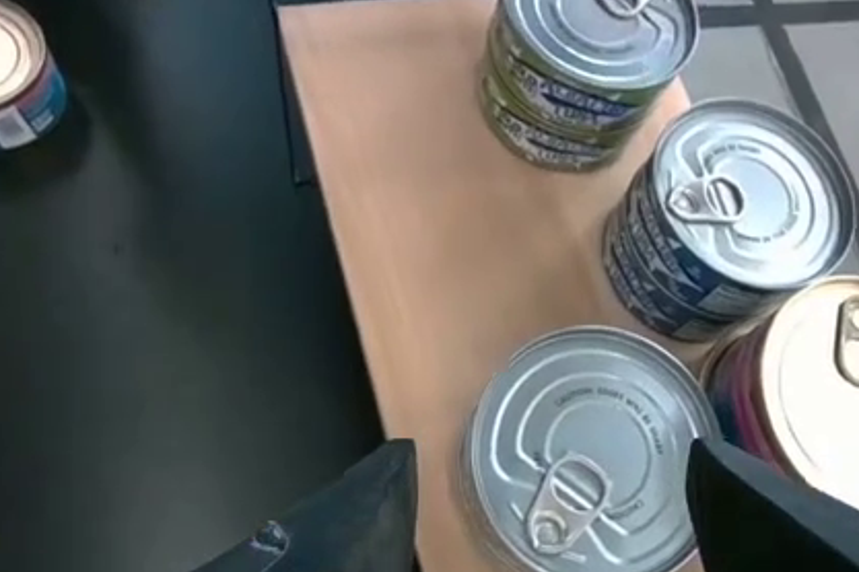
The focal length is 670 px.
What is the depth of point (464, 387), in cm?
28.1
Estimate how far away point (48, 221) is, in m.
0.412
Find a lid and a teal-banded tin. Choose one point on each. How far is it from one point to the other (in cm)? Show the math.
Lid: pixel (594, 408), depth ≈ 22.3 cm
Teal-banded tin: pixel (736, 212), depth ≈ 26.3 cm
Difference in the image plane ≈ 9.6 cm
Depth difference = 26.3 - 22.3 = 4.0 cm
Distance = √(difference in the image plane² + depth difference²) = √(9.6² + 4.0²) = 10.4 cm
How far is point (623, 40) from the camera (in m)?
0.274
